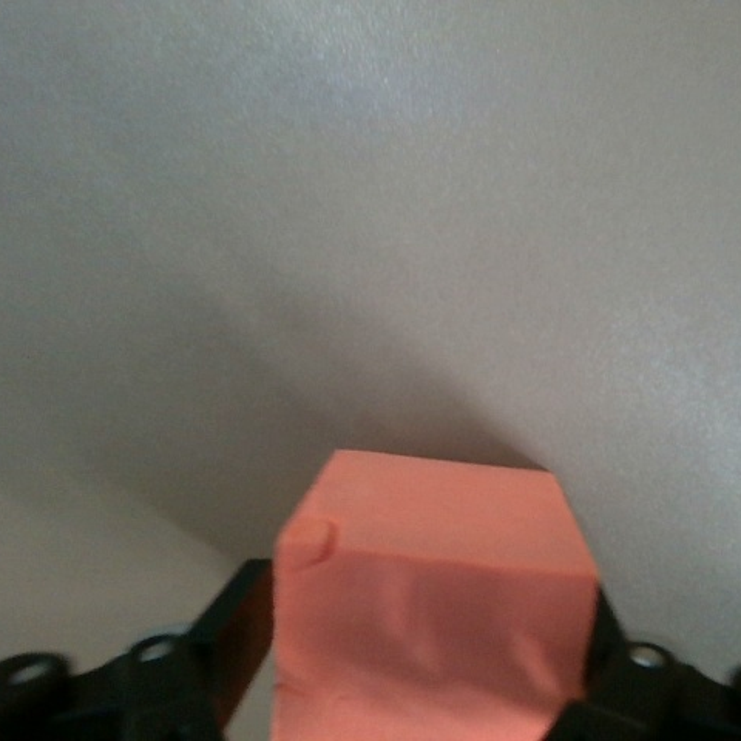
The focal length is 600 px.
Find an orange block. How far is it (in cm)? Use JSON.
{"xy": [437, 579], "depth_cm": 11.1}
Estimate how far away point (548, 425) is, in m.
0.17
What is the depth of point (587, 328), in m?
0.17
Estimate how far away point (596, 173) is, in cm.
15.8
